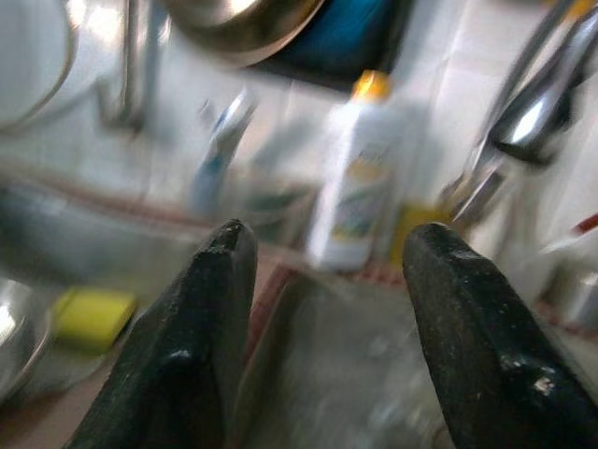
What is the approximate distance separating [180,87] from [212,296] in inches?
21.00

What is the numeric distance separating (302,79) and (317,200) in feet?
0.535

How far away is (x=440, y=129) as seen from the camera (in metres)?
0.499

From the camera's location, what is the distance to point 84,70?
1.796ft

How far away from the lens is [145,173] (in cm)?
57.5

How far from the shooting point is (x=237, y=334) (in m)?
0.074

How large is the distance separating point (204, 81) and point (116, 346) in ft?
1.219

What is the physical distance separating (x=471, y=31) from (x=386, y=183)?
223mm

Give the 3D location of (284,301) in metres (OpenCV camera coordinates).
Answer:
(-0.014, 0.091, 0.412)

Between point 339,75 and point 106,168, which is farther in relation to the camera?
point 106,168

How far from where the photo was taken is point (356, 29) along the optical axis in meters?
0.440

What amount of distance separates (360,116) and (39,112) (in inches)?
19.22

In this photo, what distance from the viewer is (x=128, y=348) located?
0.201 feet

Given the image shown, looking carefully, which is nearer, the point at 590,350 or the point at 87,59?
the point at 590,350

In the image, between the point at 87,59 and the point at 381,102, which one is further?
the point at 87,59

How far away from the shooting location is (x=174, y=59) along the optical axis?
528 mm

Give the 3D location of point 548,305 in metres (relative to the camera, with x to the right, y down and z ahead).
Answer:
(0.318, 0.110, 0.473)

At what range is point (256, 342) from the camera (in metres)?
0.309

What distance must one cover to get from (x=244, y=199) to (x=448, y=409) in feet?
1.266

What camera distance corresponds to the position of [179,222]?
1.684 ft

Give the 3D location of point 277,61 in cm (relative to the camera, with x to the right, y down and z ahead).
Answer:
(-2.5, -19.8, 47.4)
